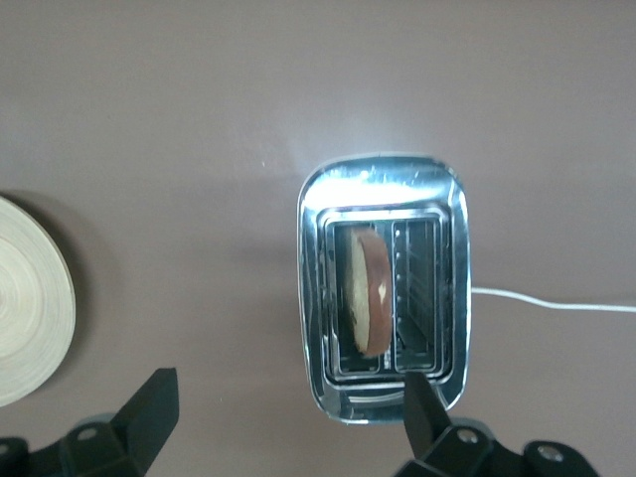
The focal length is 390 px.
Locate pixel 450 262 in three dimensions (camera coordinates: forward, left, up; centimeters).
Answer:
(34.6, -11.7, -2.1)

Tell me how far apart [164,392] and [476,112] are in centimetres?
50.0

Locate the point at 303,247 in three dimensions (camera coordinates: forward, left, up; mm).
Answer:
(345, 15, -7)

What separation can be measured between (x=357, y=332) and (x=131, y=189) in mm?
372

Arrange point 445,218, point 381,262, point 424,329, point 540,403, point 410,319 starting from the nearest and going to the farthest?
point 381,262 < point 445,218 < point 424,329 < point 410,319 < point 540,403

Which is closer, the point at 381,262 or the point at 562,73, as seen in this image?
the point at 381,262

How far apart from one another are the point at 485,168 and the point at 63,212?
1.888 ft

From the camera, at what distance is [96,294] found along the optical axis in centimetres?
53.6

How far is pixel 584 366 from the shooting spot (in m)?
0.539

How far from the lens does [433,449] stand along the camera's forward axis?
0.103m

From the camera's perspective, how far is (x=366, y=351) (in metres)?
0.314

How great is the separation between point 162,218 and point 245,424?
0.318 meters

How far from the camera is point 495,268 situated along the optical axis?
1.722 ft

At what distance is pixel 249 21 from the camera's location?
492 mm

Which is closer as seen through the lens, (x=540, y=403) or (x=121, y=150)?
(x=121, y=150)

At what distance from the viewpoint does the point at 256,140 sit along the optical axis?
1.668 feet

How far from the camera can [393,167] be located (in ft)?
1.089

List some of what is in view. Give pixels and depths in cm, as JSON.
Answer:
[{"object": "slice", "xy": [366, 293], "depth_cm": 29.9}, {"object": "toaster", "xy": [382, 179], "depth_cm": 33.2}]
